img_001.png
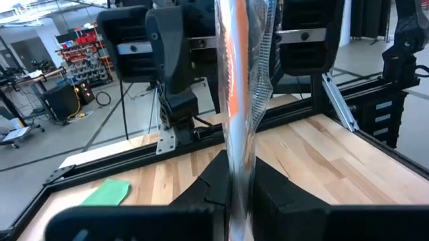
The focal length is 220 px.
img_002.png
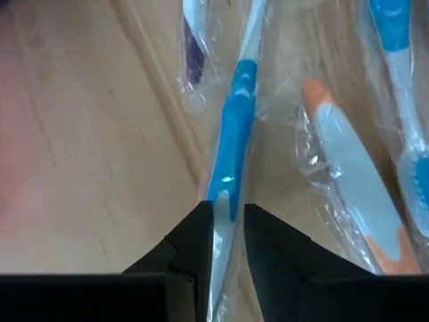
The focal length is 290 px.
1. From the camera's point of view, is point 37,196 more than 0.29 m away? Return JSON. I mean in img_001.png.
{"value": true}
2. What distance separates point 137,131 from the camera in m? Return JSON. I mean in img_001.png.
{"value_m": 2.866}
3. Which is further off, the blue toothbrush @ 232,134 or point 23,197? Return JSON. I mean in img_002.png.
{"value": "point 23,197"}
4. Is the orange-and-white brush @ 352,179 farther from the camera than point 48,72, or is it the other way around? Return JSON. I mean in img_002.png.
{"value": "point 48,72"}
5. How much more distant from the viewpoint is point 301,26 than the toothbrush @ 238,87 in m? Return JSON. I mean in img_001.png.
{"value_m": 0.088}
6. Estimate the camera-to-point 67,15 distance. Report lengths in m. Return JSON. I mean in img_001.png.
{"value_m": 4.376}
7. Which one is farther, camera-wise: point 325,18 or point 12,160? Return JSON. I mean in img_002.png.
{"value": "point 12,160"}
